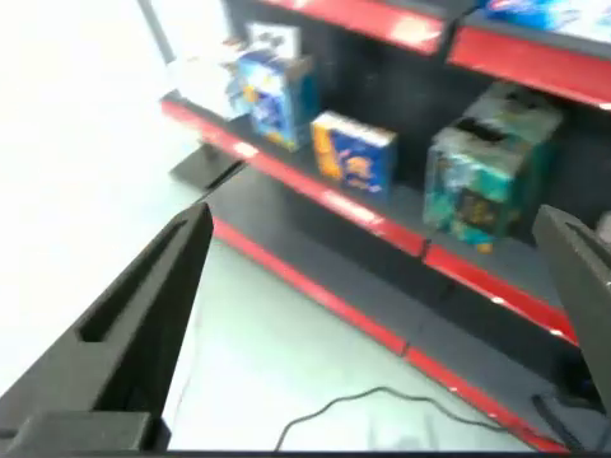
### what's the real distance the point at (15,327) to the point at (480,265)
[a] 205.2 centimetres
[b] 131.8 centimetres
b

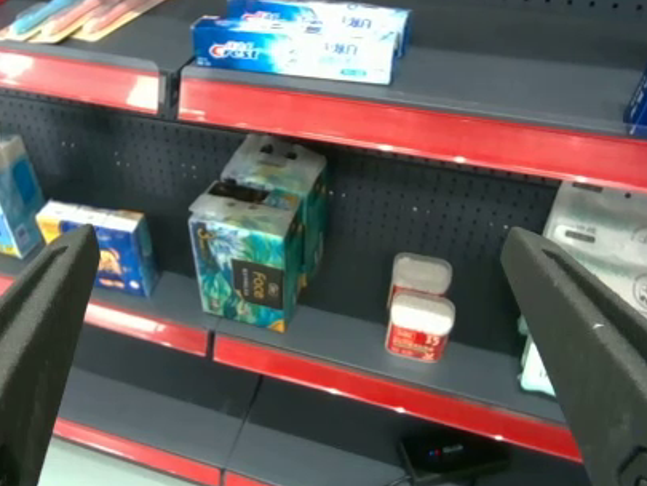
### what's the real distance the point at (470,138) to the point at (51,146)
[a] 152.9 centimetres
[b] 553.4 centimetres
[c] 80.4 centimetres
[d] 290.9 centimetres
c

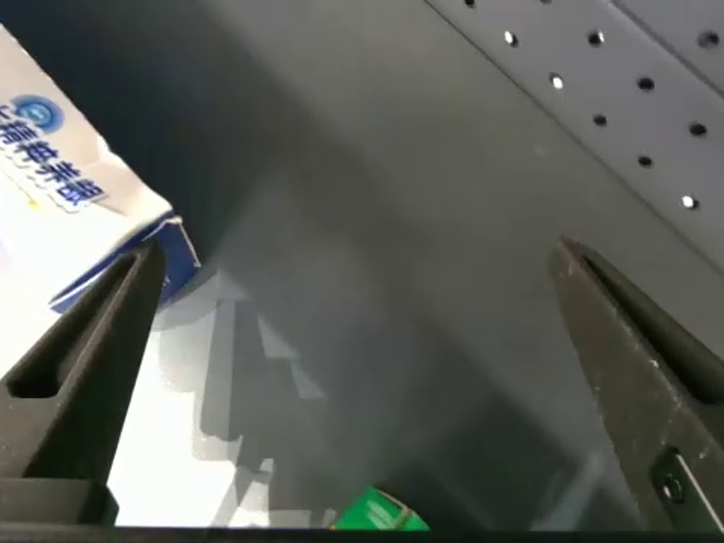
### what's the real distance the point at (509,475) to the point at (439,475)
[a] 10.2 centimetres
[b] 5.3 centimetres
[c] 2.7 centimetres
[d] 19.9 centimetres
c

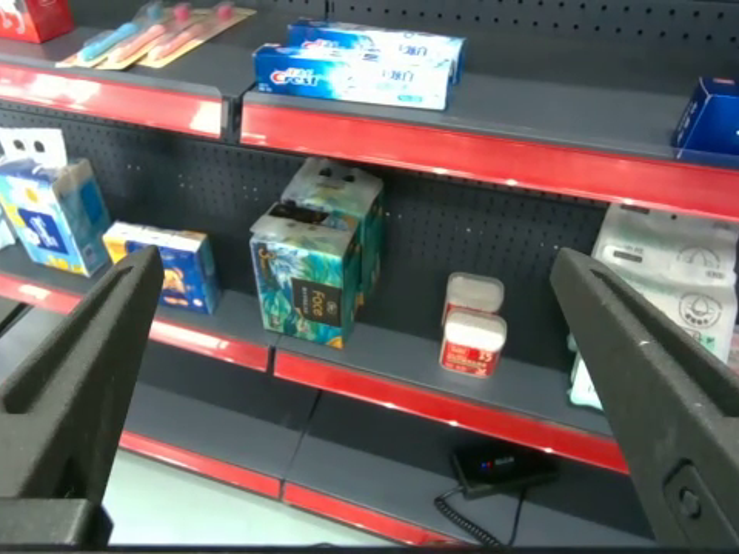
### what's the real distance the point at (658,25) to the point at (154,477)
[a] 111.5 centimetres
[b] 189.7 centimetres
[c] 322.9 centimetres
a

